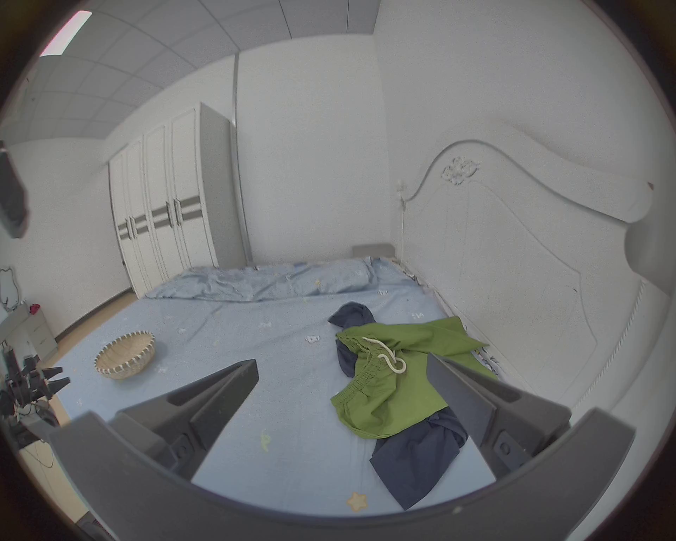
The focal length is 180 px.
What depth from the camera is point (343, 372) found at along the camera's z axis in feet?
1.53

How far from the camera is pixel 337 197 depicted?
174.3 cm

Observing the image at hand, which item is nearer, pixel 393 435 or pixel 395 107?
pixel 393 435

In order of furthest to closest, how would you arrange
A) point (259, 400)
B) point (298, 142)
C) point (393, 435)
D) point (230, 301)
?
1. point (298, 142)
2. point (230, 301)
3. point (259, 400)
4. point (393, 435)

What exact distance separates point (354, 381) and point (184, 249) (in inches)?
72.09

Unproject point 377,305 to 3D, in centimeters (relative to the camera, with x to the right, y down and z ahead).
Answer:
(17.9, 15.1, 77.8)

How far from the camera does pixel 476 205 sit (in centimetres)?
46.9

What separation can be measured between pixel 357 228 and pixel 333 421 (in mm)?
1706

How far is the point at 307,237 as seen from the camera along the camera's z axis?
187.6 centimetres

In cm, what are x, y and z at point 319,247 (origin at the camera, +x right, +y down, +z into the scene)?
(-18.1, -24.6, 190.6)

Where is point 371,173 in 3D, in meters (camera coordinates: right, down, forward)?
(0.340, -0.968, 1.661)

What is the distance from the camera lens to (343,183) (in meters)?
1.70

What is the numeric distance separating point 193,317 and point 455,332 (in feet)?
3.60

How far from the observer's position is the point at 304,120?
1.48 m

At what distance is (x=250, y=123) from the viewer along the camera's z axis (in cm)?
145.8

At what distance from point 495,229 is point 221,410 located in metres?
0.62

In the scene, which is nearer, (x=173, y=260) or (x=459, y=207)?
(x=459, y=207)

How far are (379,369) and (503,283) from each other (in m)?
0.40

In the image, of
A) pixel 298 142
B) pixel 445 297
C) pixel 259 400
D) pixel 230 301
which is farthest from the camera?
pixel 298 142

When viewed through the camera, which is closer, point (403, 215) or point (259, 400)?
point (259, 400)

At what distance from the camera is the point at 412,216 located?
1034mm

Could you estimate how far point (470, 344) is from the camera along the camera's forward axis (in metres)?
0.43

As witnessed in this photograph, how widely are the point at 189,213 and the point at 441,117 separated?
1.86 metres
